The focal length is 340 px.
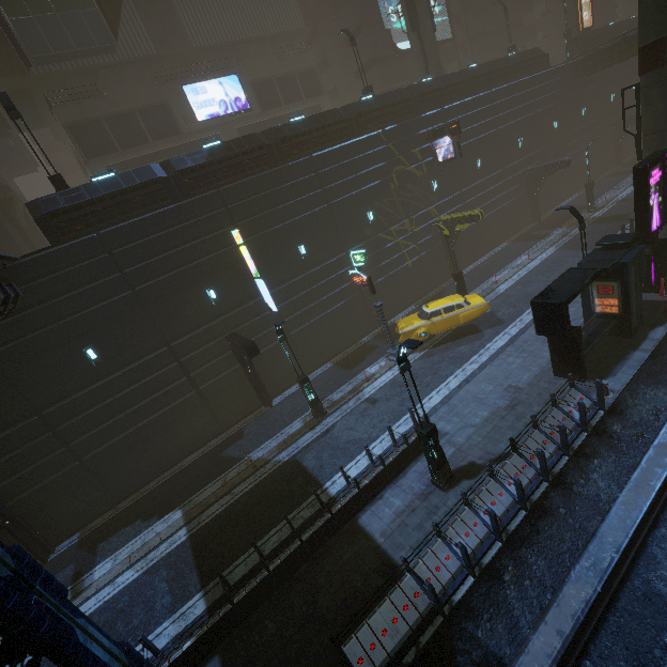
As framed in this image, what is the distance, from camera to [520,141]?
30.3m

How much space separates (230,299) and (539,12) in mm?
64290

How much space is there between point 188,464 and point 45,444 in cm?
626

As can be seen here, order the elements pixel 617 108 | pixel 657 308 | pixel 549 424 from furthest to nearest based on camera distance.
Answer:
pixel 617 108, pixel 657 308, pixel 549 424

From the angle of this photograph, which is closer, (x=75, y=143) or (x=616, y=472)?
(x=616, y=472)

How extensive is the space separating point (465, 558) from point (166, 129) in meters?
35.6

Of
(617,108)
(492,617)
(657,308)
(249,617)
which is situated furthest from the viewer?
(617,108)

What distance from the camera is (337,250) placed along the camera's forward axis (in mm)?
22200

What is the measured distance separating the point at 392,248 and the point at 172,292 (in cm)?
1467

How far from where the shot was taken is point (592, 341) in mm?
13544

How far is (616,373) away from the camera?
12.7 meters

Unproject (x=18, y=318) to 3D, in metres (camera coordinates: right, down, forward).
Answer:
(-13.18, -0.66, 14.47)

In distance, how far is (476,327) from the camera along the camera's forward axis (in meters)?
19.5

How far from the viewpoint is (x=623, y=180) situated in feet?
111

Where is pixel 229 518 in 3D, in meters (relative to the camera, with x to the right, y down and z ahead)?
(-4.15, 7.40, 13.68)

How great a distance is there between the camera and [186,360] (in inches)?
714

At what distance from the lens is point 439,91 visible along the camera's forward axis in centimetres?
2530

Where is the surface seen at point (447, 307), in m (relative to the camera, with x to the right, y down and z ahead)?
(6.70, -1.55, 20.03)

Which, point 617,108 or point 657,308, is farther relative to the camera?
point 617,108

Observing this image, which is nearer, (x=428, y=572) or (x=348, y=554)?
(x=428, y=572)

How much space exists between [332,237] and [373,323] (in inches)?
263

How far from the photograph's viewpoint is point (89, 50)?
26420 millimetres

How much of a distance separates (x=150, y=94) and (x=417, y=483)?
114ft
